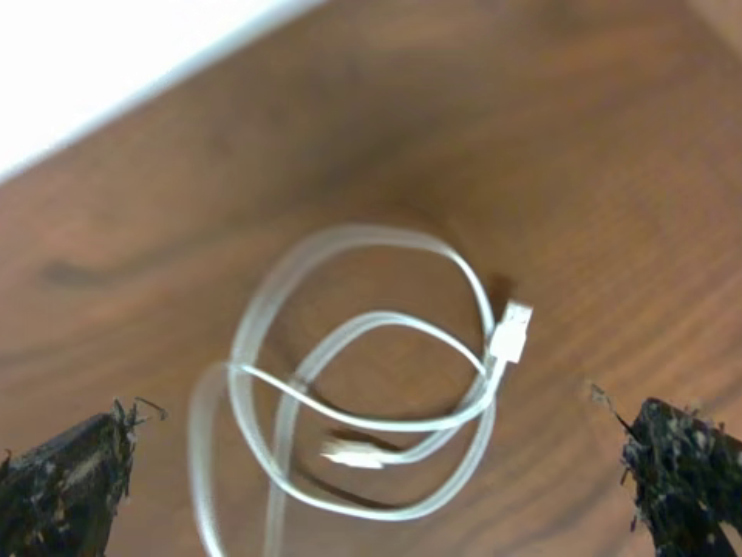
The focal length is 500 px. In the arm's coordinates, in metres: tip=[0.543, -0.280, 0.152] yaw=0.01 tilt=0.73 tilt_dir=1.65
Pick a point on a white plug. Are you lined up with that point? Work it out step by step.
White plug: at (509, 339)
Where the gripper would land, going straight down: (385, 444)
Gap right in the image ≈ 0.060 m
Gap up in the image ≈ 0.048 m
Image right, in the arm's axes = (cos(yaw), sin(yaw)) = (cos(0.01), sin(0.01)) = (1.000, 0.010)
Image up, in the arm's axes = (-sin(yaw), cos(yaw)) = (-0.010, 1.000)
Move = gap right · image right + gap up · image up = 0.060 · (1.000, 0.010) + 0.048 · (-0.010, 1.000) = (0.060, 0.049) m
Target = tip + move = (0.543, -0.280) + (0.060, 0.049) = (0.603, -0.231) m
Length of the move = √(0.060² + 0.049²) = 0.077 m
Lined up (within 0.02 m)? 0.077 ≥ 0.02, so no
